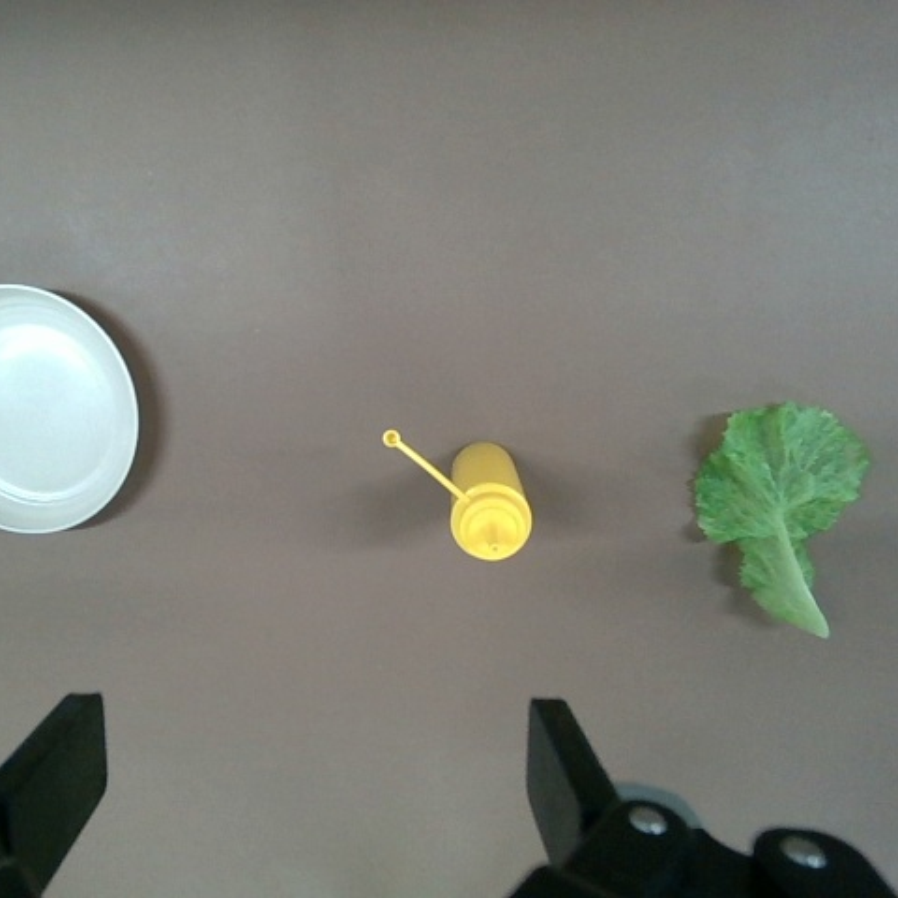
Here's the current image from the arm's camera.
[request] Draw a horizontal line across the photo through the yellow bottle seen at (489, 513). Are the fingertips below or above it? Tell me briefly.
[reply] In the photo, the fingertips are below the yellow bottle seen at (489, 513).
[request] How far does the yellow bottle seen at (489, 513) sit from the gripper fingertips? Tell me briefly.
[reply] 26.6 cm in a straight line.
